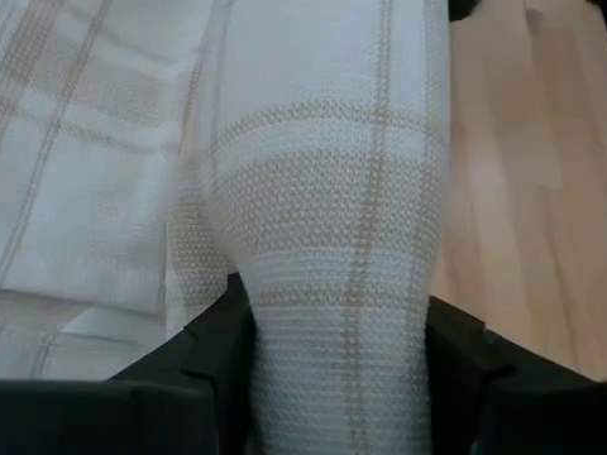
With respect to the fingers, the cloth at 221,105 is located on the left.
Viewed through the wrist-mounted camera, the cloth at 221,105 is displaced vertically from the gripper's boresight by 5.0 cm up.
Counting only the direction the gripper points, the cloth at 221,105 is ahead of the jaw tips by 1.6 cm.
